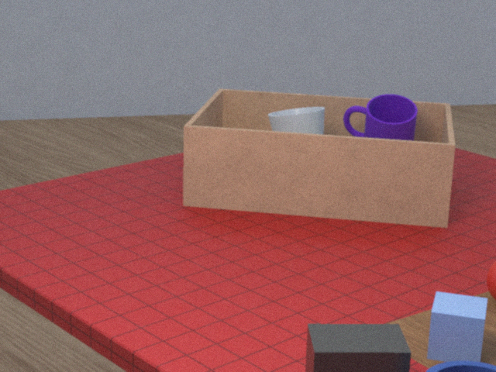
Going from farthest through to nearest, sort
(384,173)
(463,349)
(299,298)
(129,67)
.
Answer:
(129,67) > (384,173) > (299,298) > (463,349)

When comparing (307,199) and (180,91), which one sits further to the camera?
(180,91)

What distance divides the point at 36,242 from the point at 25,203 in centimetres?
15.8

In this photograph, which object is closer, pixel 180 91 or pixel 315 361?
pixel 315 361

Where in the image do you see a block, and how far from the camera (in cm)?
[456,328], 96.9 cm

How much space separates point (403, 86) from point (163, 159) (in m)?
3.251

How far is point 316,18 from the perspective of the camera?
177.77 inches

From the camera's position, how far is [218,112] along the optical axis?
1587 millimetres

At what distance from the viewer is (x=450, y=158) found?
132.9 cm

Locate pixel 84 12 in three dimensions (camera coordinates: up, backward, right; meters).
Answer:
(0.762, -4.242, -0.714)

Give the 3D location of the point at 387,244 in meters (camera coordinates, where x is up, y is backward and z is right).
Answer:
(-0.078, -1.292, 0.185)

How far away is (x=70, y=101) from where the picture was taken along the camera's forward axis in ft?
14.263

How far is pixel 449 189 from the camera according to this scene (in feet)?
4.405

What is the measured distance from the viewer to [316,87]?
4.621 m

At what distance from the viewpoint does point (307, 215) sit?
4.557 feet

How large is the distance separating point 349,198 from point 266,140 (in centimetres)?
14.4

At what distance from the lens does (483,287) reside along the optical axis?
1166mm

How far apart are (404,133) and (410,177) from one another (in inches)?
4.82
